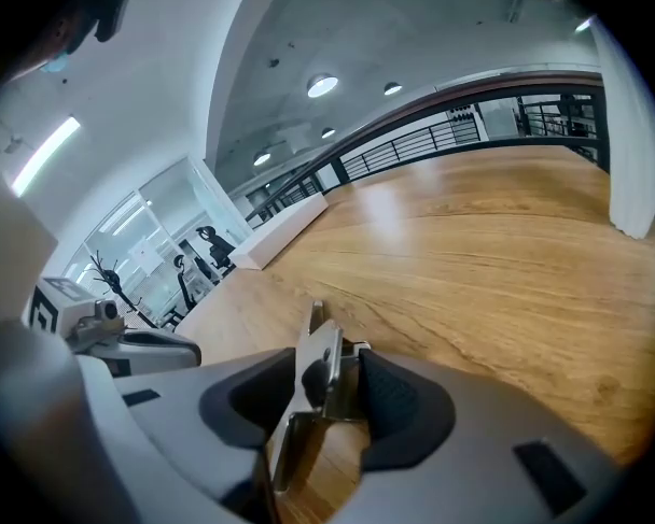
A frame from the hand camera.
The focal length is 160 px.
### Not the pixel distance, the real one: how far is point (279, 330) from point (237, 259)?
a) 0.66 meters b) 0.37 meters
b

### Not the pixel distance, the real one: how far is point (433, 132) from point (415, 141)?
a) 0.74 meters b) 0.47 meters
a

### Not the pixel distance, the real one: how far is point (365, 285) from point (215, 274)?
a) 2.68 meters b) 5.42 meters c) 7.69 meters d) 3.81 meters
b

### Give me the range from the camera to point (279, 330).
a) 0.05 meters b) 0.10 meters c) 0.03 meters d) 0.18 meters
d

### Need depth of point (237, 259) from the camera.
a) 0.46 meters b) 0.78 meters
a

### How far back from the lens is point (215, 274)?
a) 4.34 meters b) 7.22 meters
a

### Of point (177, 254) and point (365, 285), which one is farther from the camera?
a) point (177, 254) b) point (365, 285)
a

### which one closer to camera, point (415, 141) or point (433, 132)?
a) point (433, 132) b) point (415, 141)
a

